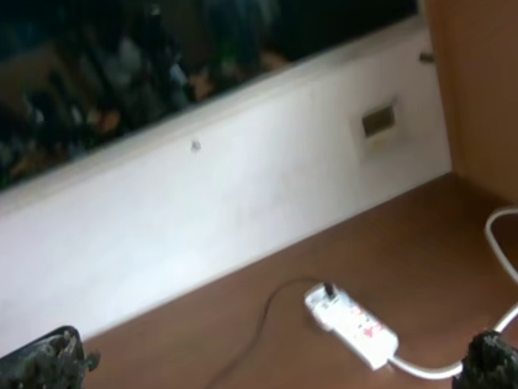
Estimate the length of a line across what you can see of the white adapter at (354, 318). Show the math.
Physical size ≈ 6.7 cm
Endpoints: (339, 337), (363, 308)
Size in pixels = √((363 - 339)² + (337 - 308)²) = 38 px
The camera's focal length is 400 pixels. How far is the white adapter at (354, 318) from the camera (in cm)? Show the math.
Depth = focal length × physical size / size in pixels = 400 × 6.7 / 38 = 70.5 cm
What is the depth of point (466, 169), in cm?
98.7
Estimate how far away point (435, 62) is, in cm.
92.0
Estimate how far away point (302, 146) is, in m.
0.916
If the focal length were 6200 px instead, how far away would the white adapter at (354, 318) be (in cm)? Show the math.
Depth = focal length × physical size / size in pixels = 6200 × 6.7 / 38 = 1093.2 cm
